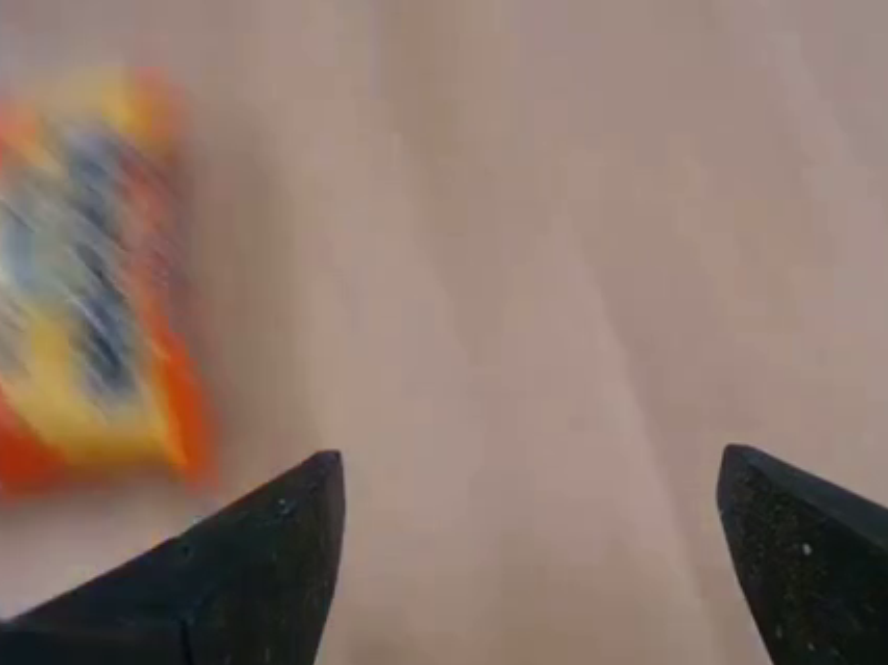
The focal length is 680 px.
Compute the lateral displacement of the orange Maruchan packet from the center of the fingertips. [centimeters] 12.3 to the left
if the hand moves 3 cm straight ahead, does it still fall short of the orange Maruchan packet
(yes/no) Yes
